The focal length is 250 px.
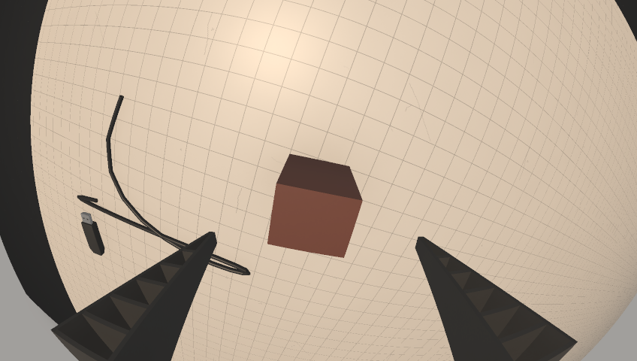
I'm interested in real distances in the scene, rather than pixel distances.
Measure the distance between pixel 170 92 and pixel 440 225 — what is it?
20.1 centimetres

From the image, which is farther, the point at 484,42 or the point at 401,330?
the point at 401,330

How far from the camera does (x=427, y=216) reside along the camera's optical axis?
0.158 metres

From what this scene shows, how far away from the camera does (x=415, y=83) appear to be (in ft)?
0.420

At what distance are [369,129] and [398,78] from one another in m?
0.034

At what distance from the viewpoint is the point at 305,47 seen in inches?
4.80

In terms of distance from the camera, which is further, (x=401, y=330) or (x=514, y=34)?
(x=401, y=330)

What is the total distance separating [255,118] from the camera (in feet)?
0.445

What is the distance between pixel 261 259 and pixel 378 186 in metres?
0.097

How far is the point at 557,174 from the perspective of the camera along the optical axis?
146 mm

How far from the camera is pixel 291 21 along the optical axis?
0.383 feet

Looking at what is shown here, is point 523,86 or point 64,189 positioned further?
point 64,189

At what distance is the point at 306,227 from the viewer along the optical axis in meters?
0.105

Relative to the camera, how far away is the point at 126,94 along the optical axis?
0.418 feet

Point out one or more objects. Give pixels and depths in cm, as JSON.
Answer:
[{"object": "plug", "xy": [92, 234], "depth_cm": 15.9}, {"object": "block", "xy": [314, 207], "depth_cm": 10.2}]

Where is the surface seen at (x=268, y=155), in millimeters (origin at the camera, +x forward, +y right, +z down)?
(143, -29, -15)

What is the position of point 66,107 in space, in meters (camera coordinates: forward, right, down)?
(0.126, -0.214, -0.062)

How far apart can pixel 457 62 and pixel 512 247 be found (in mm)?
166
